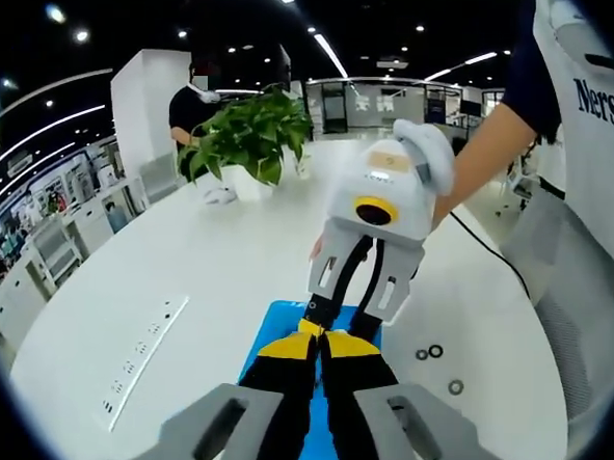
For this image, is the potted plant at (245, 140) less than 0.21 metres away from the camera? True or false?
false
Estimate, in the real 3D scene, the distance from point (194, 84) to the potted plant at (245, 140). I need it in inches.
44.4 inches
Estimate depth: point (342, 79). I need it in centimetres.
496.7 centimetres
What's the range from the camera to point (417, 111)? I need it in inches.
190.3 inches
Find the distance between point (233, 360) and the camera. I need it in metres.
0.220 metres
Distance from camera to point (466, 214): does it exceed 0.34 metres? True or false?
true
